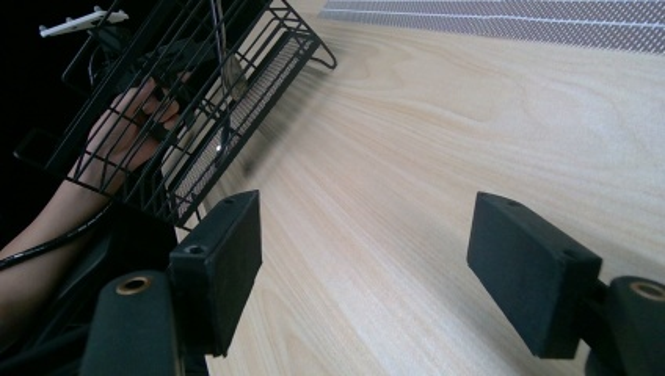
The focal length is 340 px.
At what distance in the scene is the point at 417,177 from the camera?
0.188 metres

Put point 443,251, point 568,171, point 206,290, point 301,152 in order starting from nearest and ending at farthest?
point 206,290 < point 568,171 < point 443,251 < point 301,152

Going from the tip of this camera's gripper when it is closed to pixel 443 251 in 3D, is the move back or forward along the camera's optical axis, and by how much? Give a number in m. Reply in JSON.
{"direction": "forward", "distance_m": 0.047}

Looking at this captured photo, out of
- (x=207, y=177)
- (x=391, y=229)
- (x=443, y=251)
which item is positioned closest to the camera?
(x=443, y=251)

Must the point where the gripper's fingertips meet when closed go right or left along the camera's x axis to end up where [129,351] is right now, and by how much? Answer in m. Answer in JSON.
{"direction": "left", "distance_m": 0.038}

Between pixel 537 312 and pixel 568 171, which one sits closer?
pixel 537 312

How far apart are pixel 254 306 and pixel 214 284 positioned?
0.177 m

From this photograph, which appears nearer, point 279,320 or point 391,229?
point 391,229

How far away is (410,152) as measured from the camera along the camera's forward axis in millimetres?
200

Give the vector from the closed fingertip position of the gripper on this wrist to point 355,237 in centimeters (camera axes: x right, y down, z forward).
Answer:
(0.5, 2.0, 8.6)

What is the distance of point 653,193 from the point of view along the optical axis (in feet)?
0.385

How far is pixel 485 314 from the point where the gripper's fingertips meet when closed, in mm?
71

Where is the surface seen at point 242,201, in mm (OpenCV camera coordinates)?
(-24, 3, 93)

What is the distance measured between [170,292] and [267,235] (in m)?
0.195

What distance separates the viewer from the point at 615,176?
0.126 metres

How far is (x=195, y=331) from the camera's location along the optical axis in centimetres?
7.1

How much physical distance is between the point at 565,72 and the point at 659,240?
3.34 inches

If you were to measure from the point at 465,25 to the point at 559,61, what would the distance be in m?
0.073

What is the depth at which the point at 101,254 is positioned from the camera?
412 millimetres

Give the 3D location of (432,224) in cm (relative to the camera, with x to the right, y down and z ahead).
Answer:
(5.0, 1.8, 16.9)

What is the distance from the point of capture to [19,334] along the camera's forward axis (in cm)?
43.8

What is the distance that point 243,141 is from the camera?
28.6 cm

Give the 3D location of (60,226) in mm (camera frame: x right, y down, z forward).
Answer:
(-334, 46, 416)

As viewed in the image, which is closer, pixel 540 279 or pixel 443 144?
pixel 540 279

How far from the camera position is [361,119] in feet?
0.799

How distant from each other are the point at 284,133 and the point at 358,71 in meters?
0.086

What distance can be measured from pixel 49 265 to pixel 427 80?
486mm
